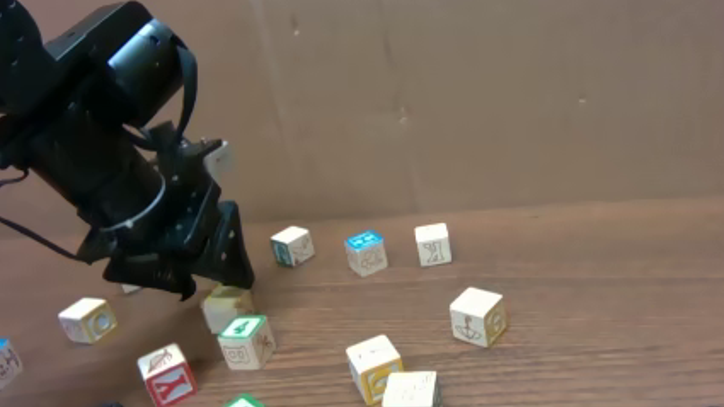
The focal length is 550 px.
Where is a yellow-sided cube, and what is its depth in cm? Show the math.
Position in the image: (373, 355)
Edges: (355, 379), (399, 357)
Span in the image = √((399 - 355)² + (379 - 357)²) = 49 px
True span ≈ 3.2 cm
Depth = focal length × true span / span in the image = 550 × 3.2 / 49 = 35.9 cm
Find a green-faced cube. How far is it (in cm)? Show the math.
Position in the image: (246, 341)
Edges: (218, 342), (275, 342)
Span in the image = 275 - 218 = 57 px
True span ≈ 4.2 cm
Depth = focal length × true span / span in the image = 550 × 4.2 / 57 = 40.5 cm
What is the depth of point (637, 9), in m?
0.52
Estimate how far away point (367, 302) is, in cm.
49.2
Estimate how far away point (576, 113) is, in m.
0.57
